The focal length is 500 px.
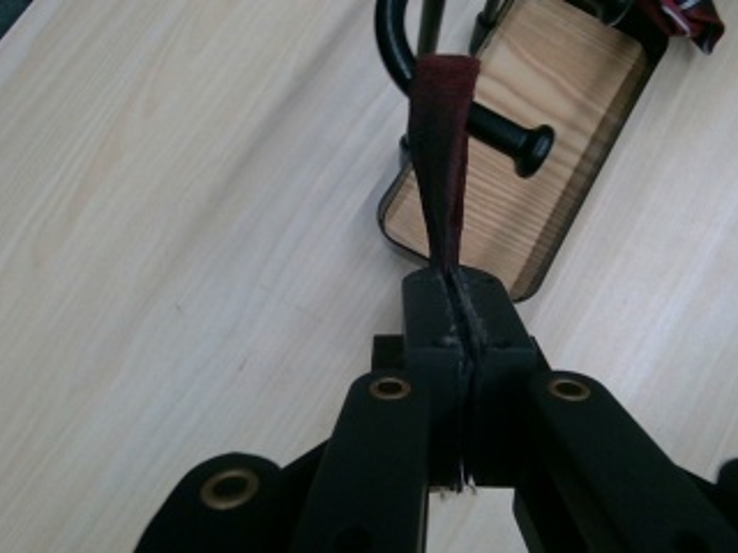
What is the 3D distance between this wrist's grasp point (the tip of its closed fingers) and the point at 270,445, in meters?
0.212

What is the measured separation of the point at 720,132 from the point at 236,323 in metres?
0.328

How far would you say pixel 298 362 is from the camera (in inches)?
11.63

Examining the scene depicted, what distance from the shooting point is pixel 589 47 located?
0.306 metres

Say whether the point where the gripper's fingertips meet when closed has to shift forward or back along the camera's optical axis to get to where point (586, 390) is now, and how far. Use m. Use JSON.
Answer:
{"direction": "back", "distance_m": 0.039}

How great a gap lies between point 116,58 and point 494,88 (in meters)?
0.247

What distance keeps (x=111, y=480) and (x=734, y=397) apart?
0.363m

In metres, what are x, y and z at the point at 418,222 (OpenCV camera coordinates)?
(0.030, -0.032, 0.294)

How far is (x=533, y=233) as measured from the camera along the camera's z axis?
0.291 metres

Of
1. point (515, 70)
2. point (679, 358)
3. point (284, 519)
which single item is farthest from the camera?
point (515, 70)

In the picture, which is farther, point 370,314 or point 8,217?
point 8,217

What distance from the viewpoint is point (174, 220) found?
12.41 inches

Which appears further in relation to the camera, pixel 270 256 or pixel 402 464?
pixel 270 256

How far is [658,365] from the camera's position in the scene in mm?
283

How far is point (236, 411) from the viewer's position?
293 millimetres

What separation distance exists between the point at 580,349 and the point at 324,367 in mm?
151

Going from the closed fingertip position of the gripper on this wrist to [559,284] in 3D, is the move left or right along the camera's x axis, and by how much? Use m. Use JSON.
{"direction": "right", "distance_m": 0.097}

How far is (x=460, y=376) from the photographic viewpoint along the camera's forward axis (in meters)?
0.081

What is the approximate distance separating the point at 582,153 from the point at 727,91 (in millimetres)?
115

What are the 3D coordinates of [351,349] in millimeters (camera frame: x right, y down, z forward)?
(-10, 43, 295)

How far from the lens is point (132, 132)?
327 mm

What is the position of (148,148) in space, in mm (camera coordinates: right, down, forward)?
(-139, -81, 325)

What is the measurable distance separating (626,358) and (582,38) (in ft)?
0.664

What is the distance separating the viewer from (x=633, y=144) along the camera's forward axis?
308 mm

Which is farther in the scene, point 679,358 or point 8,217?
point 8,217

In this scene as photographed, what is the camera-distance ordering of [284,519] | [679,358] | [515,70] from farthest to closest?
[515,70] > [679,358] > [284,519]

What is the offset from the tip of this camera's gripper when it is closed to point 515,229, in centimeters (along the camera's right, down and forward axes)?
(6.9, -3.5, 18.0)
